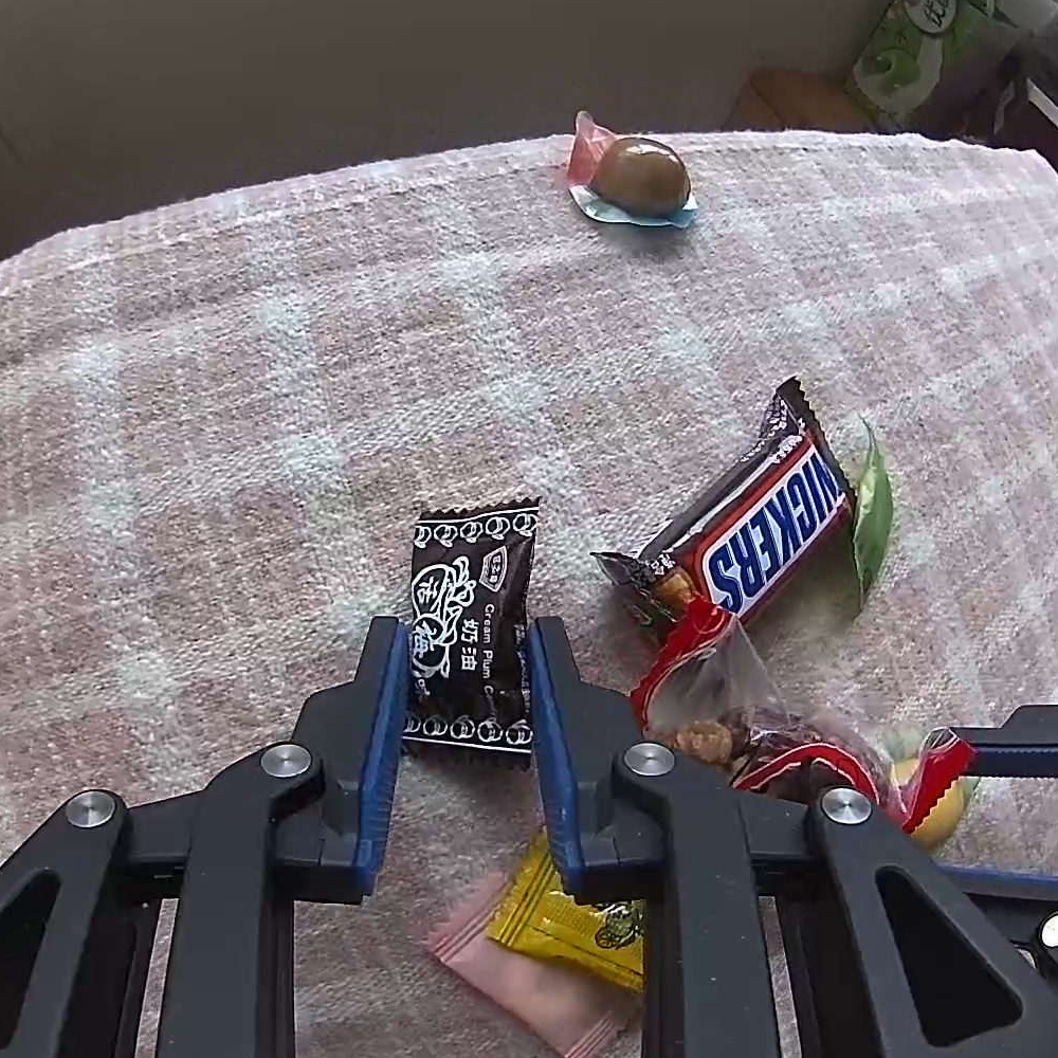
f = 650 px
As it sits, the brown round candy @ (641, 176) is 1.7 centimeters tall.
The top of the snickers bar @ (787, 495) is 2.0 centimeters above the table.
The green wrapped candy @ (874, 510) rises 1.5 centimeters from the table.
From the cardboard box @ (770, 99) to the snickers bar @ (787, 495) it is 78.4 centimeters.
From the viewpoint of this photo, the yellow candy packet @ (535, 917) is 10.4 centimeters away.
